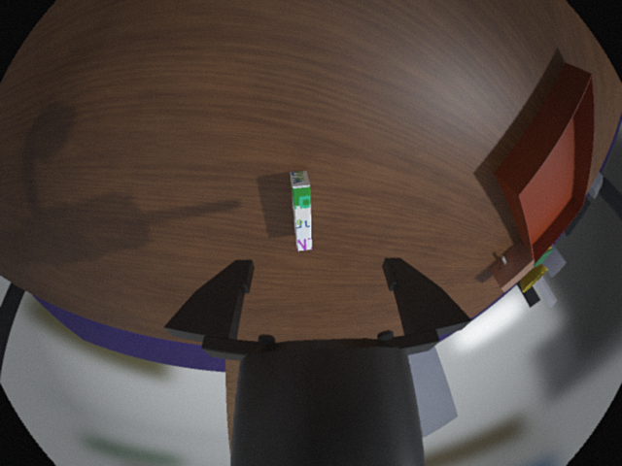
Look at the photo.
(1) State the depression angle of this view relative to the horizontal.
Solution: 45°
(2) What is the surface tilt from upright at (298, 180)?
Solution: 0°
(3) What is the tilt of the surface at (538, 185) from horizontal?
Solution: 0°
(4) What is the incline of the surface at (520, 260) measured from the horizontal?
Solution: 90°
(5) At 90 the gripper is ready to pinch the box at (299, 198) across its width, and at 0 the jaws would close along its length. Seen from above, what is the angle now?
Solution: 89°
